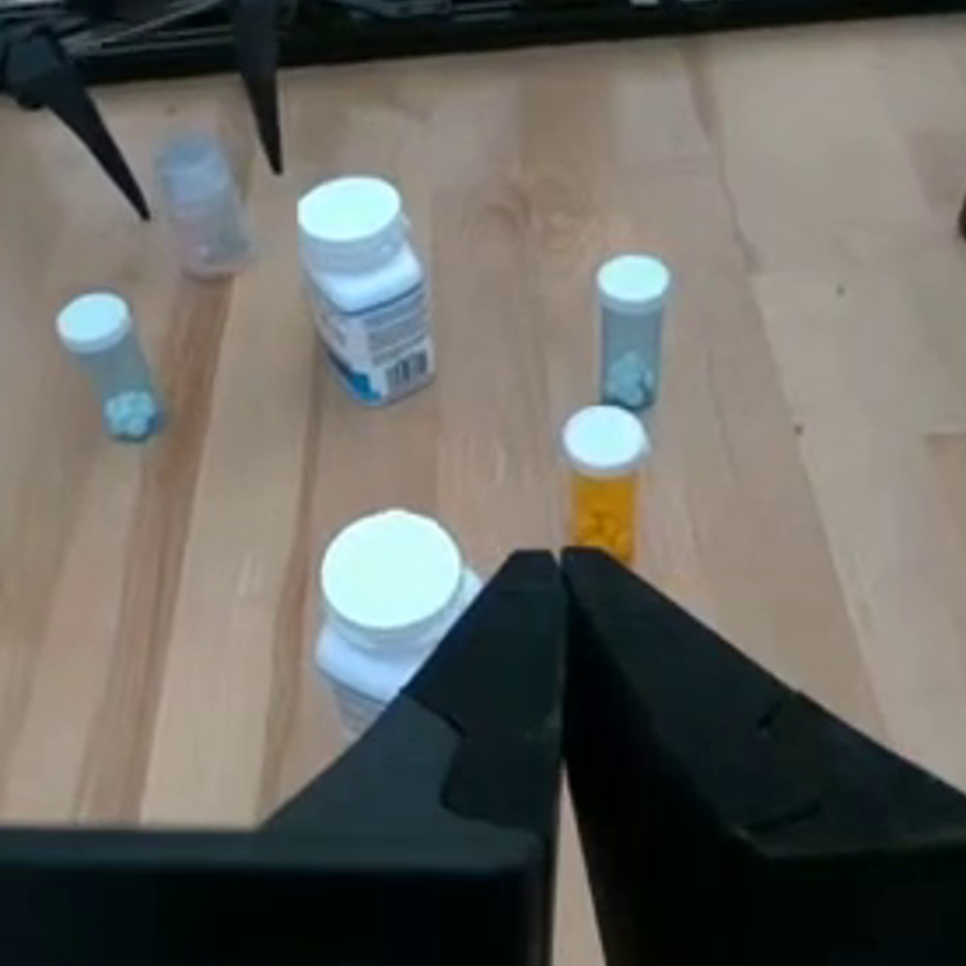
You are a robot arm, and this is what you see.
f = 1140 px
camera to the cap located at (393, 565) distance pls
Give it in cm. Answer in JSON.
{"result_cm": 31.7}

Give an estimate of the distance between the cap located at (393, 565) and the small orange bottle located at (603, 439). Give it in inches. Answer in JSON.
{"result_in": 3.6}

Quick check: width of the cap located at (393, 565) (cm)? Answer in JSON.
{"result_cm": 3.9}

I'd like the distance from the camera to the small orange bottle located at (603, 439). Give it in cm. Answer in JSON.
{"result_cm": 36.9}

